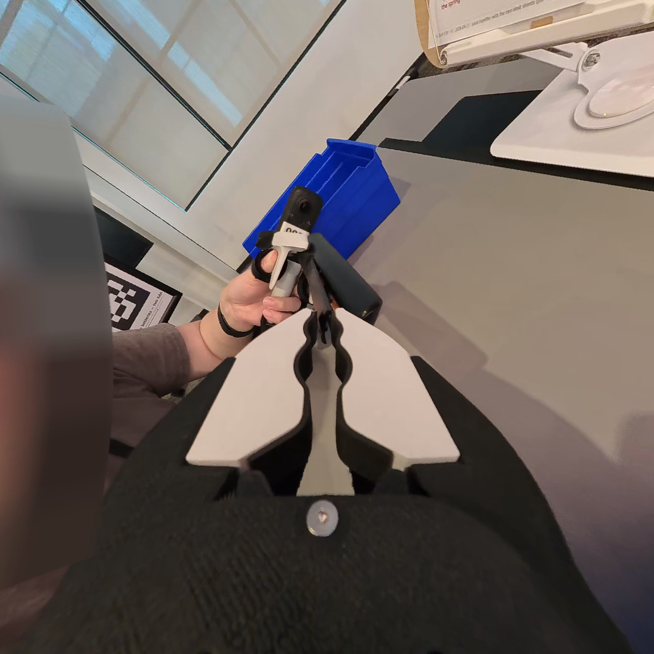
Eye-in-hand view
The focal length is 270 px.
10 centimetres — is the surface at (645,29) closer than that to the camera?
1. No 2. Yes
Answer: 1
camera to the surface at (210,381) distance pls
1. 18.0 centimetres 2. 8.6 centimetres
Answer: 2
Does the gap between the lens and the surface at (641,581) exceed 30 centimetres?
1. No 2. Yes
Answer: 1
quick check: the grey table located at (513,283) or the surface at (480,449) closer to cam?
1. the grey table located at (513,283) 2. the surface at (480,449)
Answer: 2
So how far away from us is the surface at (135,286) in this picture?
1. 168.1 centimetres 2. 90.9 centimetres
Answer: 2
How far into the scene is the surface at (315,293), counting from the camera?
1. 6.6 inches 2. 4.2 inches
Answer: 1
